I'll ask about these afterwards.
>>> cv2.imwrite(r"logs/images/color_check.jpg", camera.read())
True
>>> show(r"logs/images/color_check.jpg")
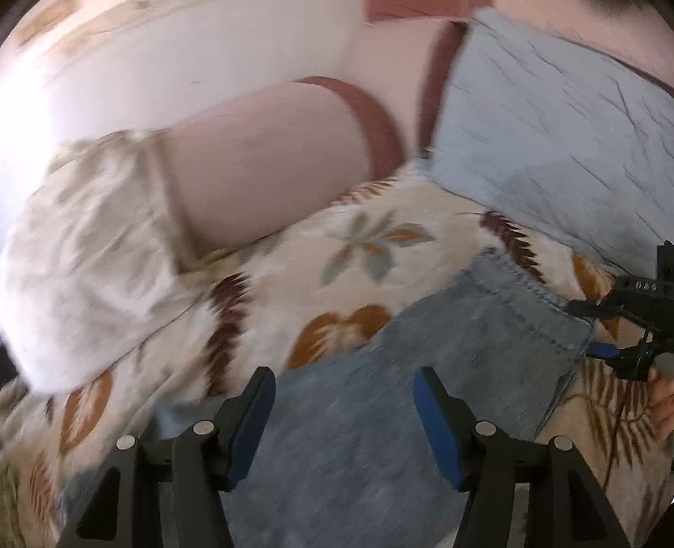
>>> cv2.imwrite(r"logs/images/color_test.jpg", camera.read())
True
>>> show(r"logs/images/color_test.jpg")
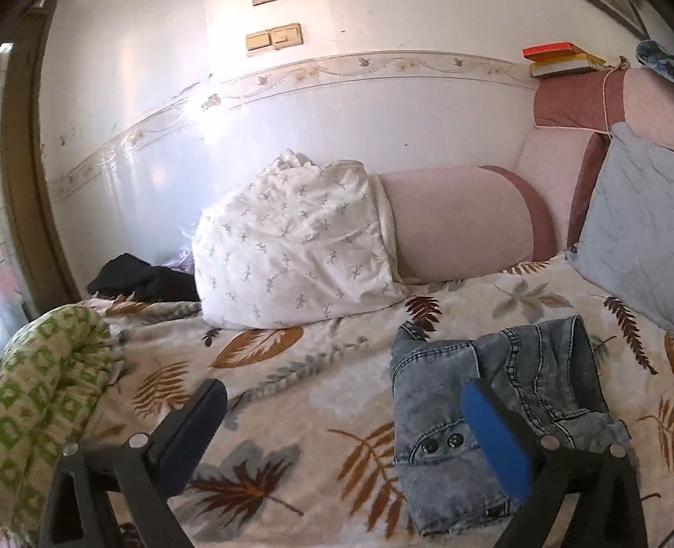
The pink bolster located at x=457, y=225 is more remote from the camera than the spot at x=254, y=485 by 0.335 m.
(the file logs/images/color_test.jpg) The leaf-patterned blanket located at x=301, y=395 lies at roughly 0.328 m from the camera.
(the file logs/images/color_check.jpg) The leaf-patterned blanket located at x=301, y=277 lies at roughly 0.362 m from the camera.
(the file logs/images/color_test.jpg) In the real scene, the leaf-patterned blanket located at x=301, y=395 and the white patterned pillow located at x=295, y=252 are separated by 0.231 m, point to point.
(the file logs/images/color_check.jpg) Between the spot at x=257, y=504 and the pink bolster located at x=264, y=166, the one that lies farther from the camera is the pink bolster located at x=264, y=166.
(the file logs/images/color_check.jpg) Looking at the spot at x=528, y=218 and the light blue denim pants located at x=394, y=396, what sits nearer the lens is the light blue denim pants located at x=394, y=396.
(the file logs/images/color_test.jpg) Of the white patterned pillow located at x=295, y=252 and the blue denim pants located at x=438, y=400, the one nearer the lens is the blue denim pants.
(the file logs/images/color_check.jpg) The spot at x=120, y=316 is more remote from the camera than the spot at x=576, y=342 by 0.057 m.
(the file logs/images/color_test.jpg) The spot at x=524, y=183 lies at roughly 0.599 m from the camera.
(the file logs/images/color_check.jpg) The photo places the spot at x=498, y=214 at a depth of 0.404 m.
